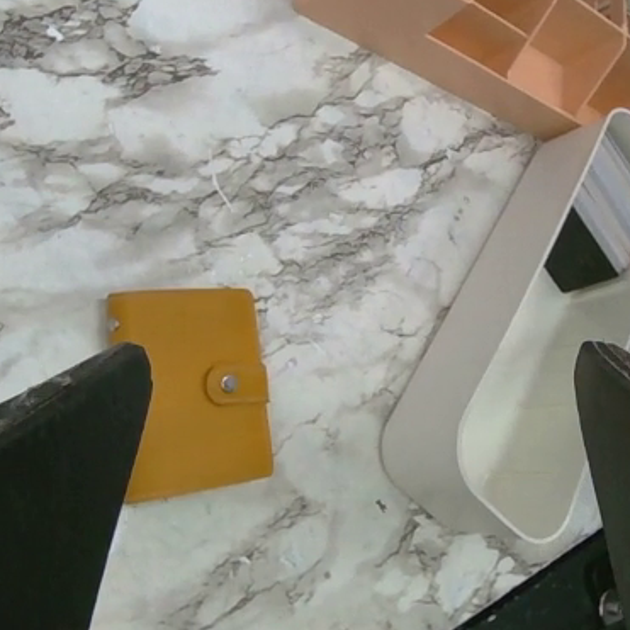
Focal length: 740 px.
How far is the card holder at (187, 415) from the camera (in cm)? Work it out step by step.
True size: about 10.3 cm
Edge pixels: (179, 288), (202, 489)
Apparent size = sqrt((202 - 179)^2 + (489 - 288)^2) = 202 px
Depth = focal length * true size / apparent size = 740 * 10.3 / 202 = 37.7 cm
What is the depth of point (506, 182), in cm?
59.0
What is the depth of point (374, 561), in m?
0.44
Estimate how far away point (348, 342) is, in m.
0.47
